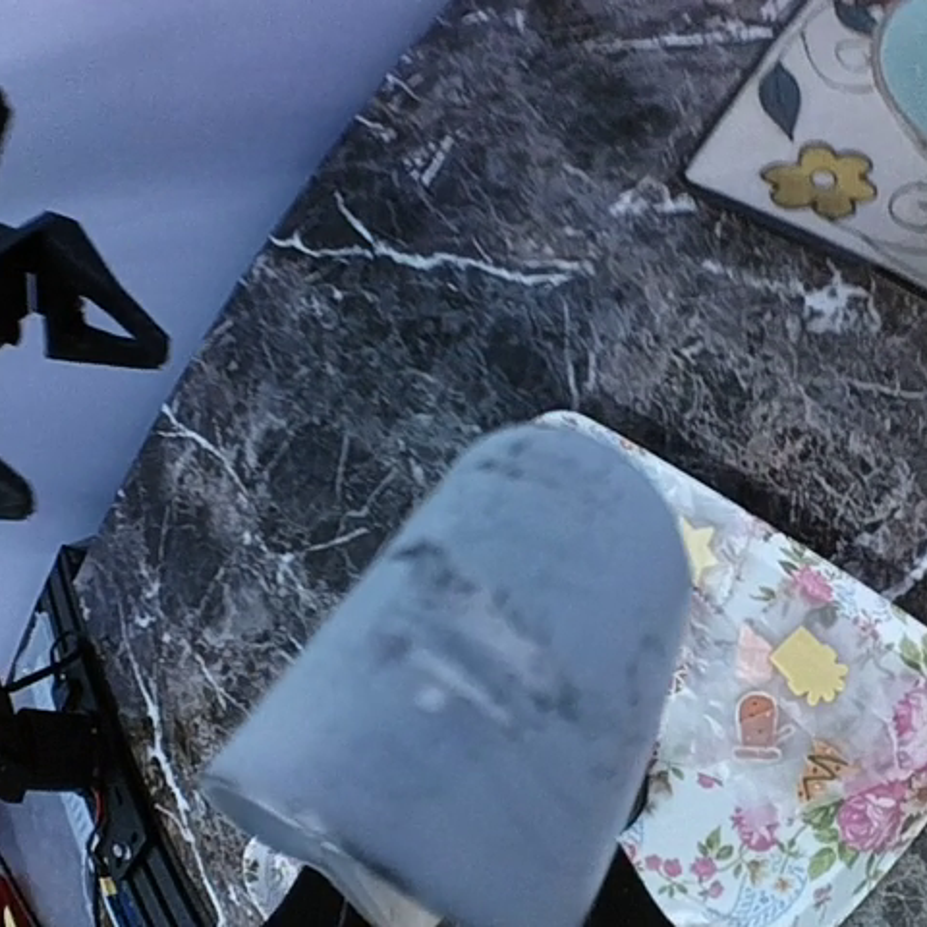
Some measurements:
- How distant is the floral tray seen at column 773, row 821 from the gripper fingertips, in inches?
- roughly 1.8 in
